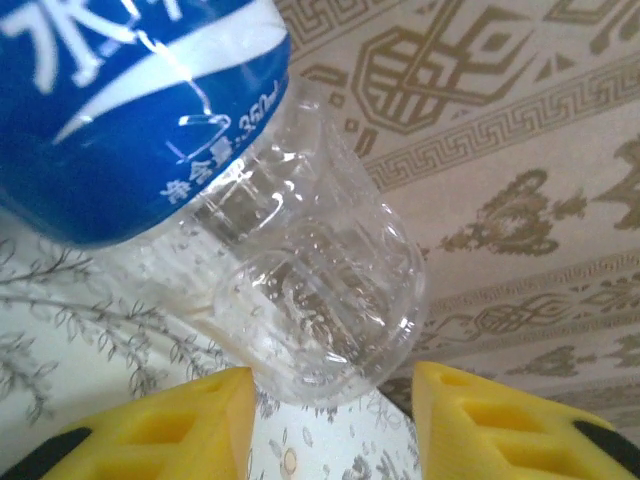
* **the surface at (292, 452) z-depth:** 5 inches
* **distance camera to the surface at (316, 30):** 4 inches
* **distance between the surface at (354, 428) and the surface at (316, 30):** 7 inches
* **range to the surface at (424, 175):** 5 inches
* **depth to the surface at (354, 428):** 7 inches
